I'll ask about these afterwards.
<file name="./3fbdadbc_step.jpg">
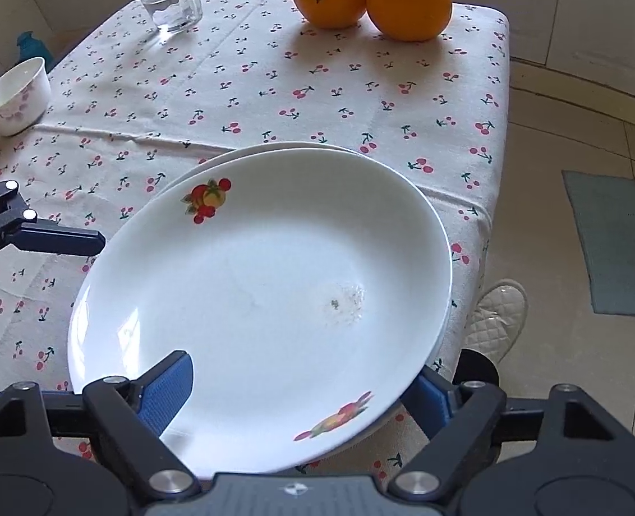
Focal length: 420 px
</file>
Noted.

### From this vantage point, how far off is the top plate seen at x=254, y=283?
~18.6 centimeters

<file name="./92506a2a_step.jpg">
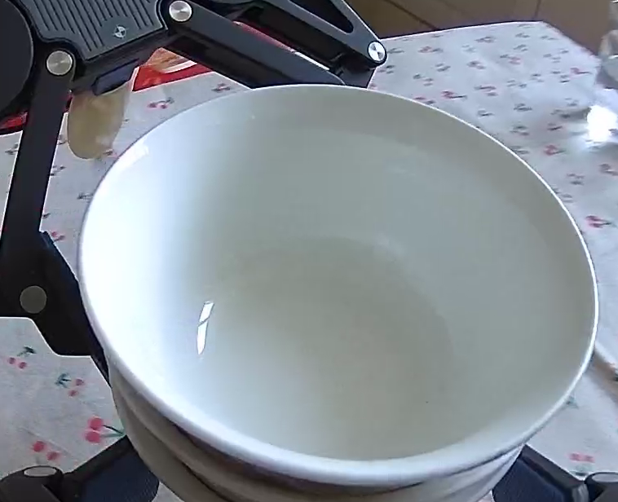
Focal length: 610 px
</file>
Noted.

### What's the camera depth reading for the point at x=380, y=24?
~179.6 centimeters

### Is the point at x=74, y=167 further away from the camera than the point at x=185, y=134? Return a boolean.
true

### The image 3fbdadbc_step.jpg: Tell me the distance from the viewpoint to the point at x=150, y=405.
~9.8 centimeters

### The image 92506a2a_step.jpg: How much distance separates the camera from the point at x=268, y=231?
~15.0 centimeters

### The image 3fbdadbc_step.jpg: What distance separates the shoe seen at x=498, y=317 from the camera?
~61.4 centimeters

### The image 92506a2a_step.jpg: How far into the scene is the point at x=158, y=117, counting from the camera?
~39.5 centimeters

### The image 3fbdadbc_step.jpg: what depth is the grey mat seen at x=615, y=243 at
~77.5 centimeters

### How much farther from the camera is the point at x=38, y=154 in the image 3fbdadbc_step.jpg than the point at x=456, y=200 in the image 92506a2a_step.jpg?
20.4 centimeters

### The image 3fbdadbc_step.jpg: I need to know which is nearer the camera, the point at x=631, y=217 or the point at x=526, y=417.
the point at x=526, y=417

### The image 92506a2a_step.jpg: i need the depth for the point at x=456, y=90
~44.4 centimeters

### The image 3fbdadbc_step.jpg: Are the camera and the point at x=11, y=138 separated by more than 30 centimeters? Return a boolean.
true

